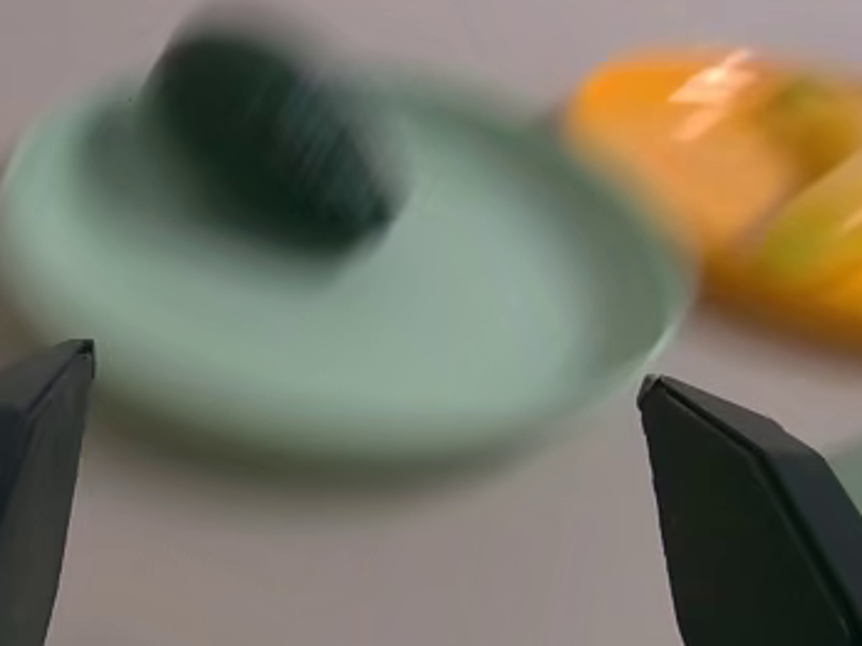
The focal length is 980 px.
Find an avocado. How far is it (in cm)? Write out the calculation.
Position in the image: (271, 129)
Edge pixels: (193, 31), (349, 249)
Apparent size = √((349 − 193)² + (249 − 31)²) = 268 px
True size ≈ 7.8 cm
Depth = focal length × true size / apparent size = 980 × 7.8 / 268 = 28.5 cm
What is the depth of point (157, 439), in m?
0.23
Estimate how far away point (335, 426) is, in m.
0.22
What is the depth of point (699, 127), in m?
0.37
